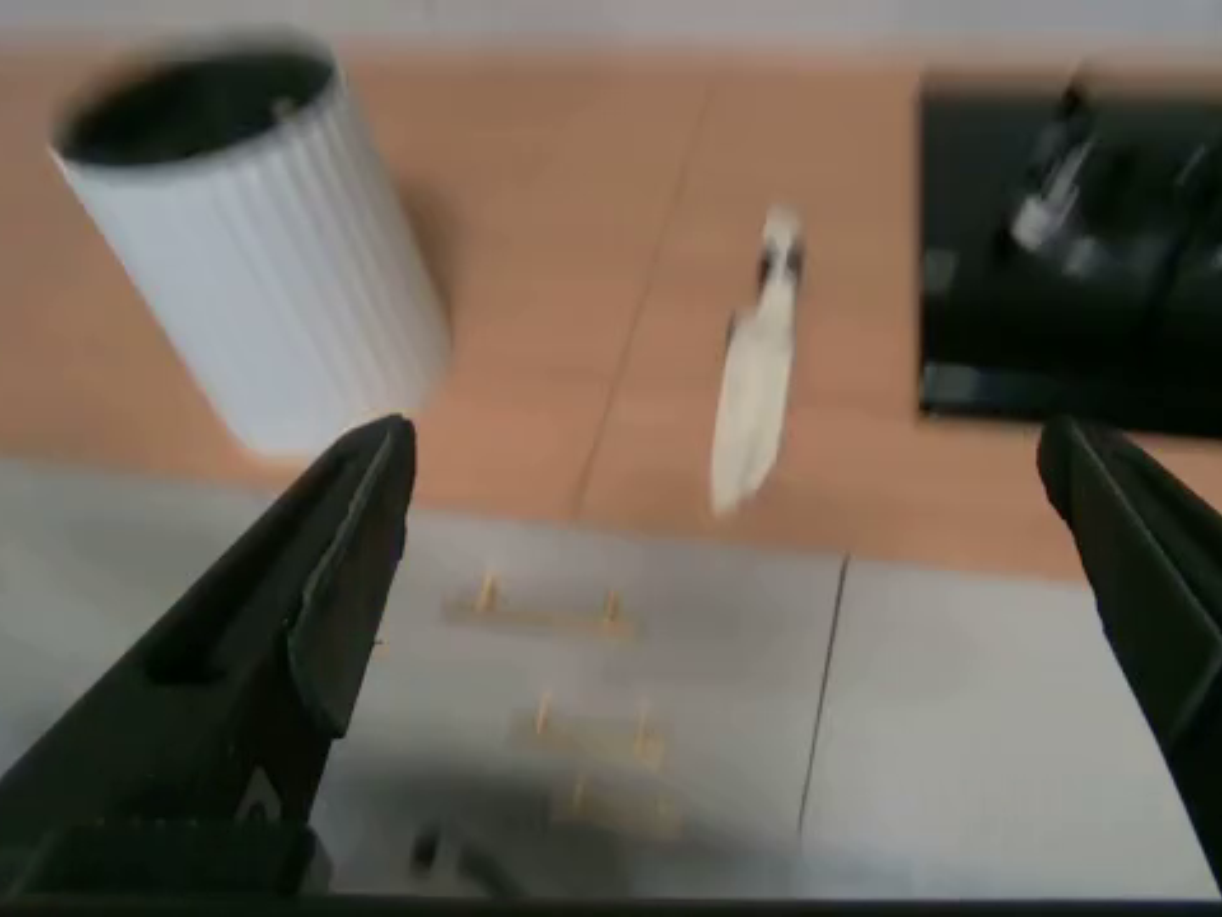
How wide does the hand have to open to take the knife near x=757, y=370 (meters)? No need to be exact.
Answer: It's about 0.04 meters across.
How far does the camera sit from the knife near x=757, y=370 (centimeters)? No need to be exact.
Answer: The depth is 50 centimeters.
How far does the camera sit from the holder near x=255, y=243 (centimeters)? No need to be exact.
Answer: Depth: 40 centimeters.
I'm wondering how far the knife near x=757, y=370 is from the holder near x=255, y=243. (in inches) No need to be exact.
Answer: They're about 11 inches apart.
